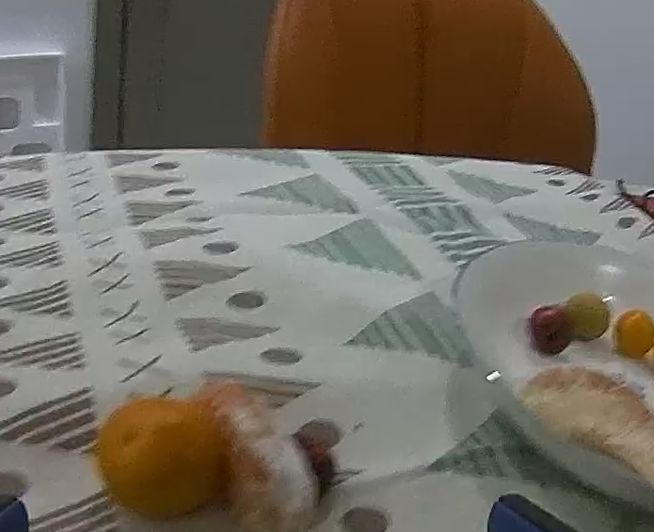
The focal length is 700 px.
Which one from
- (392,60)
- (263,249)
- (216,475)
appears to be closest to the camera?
(216,475)

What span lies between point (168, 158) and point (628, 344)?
0.336 m

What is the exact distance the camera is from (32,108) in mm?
1532

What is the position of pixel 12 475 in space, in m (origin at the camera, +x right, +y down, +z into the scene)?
(-0.112, 0.073, 0.223)

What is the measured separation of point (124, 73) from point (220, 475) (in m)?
1.533

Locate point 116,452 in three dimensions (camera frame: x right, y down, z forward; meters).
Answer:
(-0.067, 0.059, 0.211)

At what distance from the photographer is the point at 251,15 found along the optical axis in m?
1.623

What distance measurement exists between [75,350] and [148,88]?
1453mm

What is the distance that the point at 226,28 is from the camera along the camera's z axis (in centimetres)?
162.0

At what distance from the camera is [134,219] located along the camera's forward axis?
0.405 meters

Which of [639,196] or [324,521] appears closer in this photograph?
[324,521]

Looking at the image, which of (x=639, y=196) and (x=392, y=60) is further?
(x=392, y=60)

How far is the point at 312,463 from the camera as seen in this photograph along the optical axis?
0.233 metres

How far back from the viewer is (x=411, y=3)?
817 mm

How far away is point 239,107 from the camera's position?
1.721 metres

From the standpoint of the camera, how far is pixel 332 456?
24.0cm

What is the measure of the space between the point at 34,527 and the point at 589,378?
9.23 inches

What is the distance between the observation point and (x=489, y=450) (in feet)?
0.898

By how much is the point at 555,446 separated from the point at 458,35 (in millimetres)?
699

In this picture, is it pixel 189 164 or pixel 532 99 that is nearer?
pixel 189 164

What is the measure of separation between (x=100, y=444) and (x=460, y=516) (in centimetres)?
13.1

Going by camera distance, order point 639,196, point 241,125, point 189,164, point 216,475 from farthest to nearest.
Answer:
point 241,125 → point 639,196 → point 189,164 → point 216,475

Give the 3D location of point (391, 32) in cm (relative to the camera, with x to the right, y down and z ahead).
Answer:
(8.0, -27.7, 79.8)
